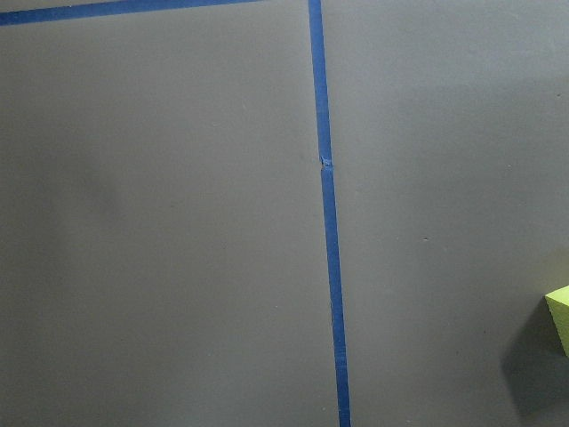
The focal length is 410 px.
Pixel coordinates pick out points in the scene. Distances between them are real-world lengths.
I'm wondering how far point column 244, row 68 is from point column 535, row 273. -> 29.3 centimetres.
I need to know if point column 244, row 68 is closer than 80 centimetres to the camera. -> Yes.
At what distance from the camera does point column 538, row 12 appear? -> 32.1 centimetres.
please estimate depth for point column 100, row 52 -> 32.2 centimetres.
Range to point column 564, row 81? -> 32.7 centimetres.
